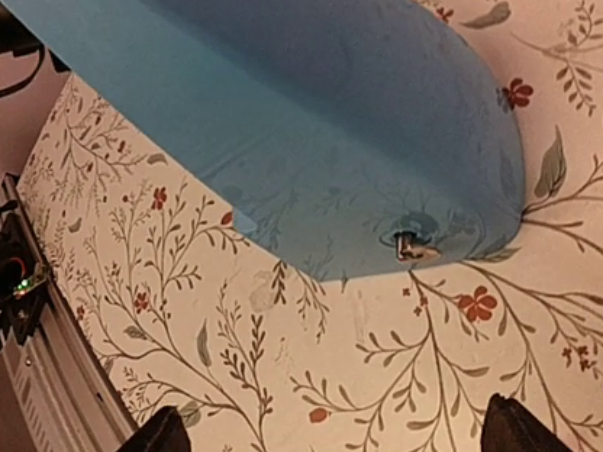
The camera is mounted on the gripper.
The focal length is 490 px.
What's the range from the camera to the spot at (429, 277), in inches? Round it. 8in
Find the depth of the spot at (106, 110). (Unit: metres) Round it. 0.47m
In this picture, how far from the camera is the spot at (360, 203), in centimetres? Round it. 16cm
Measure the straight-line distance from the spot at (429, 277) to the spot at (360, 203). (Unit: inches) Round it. 3in
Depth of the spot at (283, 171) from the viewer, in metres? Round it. 0.14m
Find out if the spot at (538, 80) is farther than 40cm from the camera No
